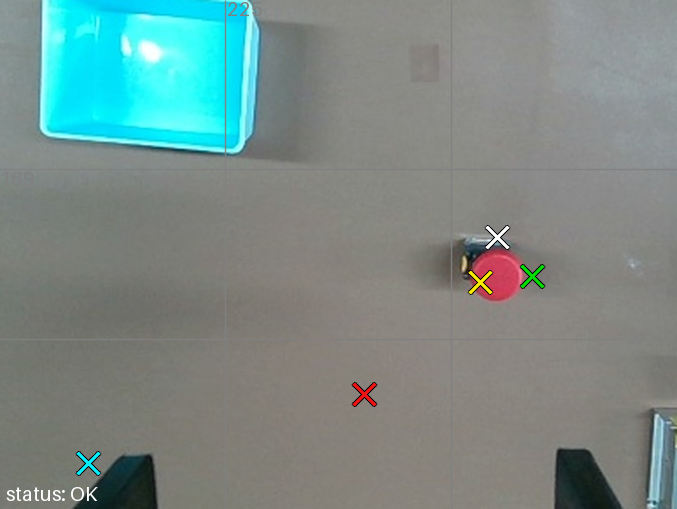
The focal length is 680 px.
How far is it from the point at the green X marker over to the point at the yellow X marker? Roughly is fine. About 4 inches, straight-line.
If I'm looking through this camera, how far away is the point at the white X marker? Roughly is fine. Somewhere near 22 inches.
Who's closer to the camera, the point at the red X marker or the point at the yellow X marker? I'd say the point at the yellow X marker.
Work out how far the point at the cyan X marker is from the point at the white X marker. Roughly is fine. Estimated: 16 inches.
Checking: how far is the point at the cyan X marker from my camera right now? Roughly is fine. It's about 25 inches away.
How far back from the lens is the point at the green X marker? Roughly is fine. I'd say 22 inches.
